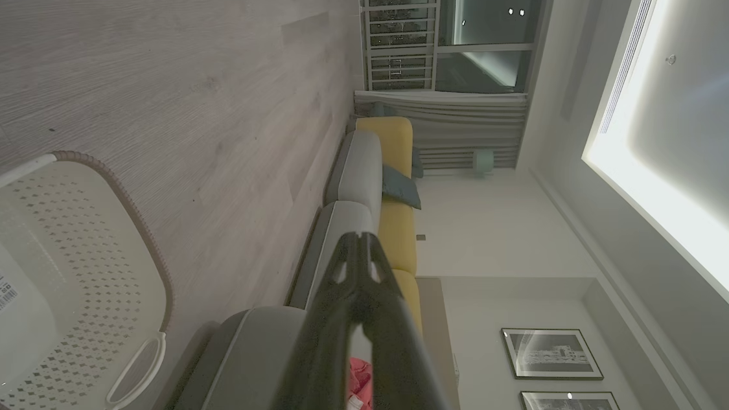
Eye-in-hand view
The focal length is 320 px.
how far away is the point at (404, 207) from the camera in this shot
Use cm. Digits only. 310.0
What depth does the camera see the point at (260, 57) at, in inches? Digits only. 47.3
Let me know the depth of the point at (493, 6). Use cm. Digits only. 378.9
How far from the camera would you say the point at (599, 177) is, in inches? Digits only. 129.0
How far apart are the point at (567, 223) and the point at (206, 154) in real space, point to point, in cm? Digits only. 378.3
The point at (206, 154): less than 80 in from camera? yep
